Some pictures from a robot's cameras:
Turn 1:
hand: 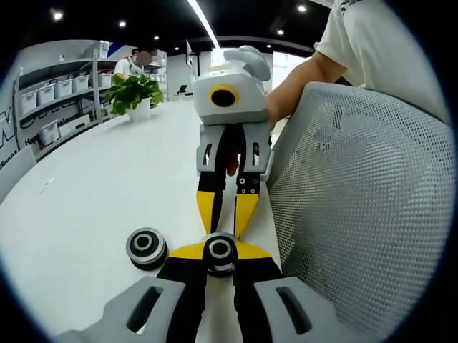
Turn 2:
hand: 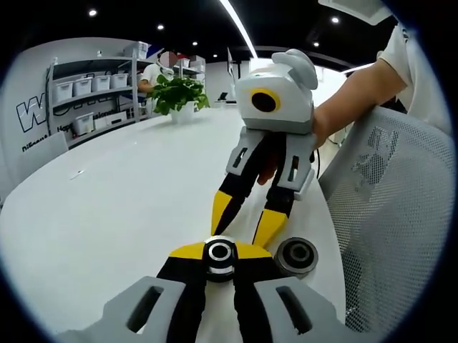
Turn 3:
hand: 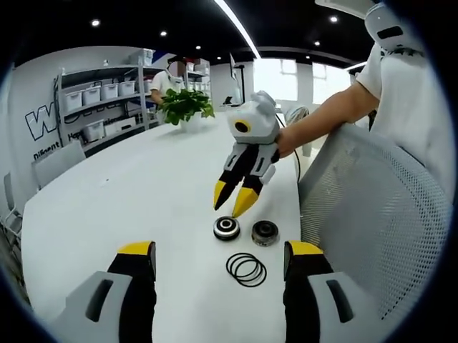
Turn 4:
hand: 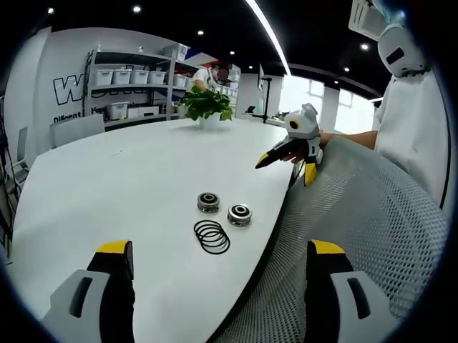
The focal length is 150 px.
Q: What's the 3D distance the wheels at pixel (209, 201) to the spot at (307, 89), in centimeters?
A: 571.4 cm.
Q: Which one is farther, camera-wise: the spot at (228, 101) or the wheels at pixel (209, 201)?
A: The spot at (228, 101).
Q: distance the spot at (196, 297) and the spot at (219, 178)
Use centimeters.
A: 29.5 cm.
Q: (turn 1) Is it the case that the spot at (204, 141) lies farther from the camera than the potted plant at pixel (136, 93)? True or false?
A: False.
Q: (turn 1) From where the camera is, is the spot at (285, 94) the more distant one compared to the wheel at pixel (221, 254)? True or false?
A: True.
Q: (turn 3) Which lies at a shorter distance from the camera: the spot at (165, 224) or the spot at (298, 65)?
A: The spot at (165, 224).
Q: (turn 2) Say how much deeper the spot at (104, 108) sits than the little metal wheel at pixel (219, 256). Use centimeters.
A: 166.9 cm.
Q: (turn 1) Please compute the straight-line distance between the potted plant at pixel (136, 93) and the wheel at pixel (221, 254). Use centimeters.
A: 83.9 cm.
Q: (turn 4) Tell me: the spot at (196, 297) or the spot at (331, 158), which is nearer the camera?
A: The spot at (196, 297).
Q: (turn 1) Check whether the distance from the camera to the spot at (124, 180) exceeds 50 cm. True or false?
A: False.
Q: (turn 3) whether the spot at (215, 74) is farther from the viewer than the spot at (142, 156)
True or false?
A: True.
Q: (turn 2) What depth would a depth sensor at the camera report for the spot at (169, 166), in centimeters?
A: 31.5 cm.
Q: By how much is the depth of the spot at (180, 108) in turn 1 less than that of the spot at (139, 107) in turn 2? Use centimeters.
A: 110.6 cm.
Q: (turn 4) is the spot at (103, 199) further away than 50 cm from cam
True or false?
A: False.
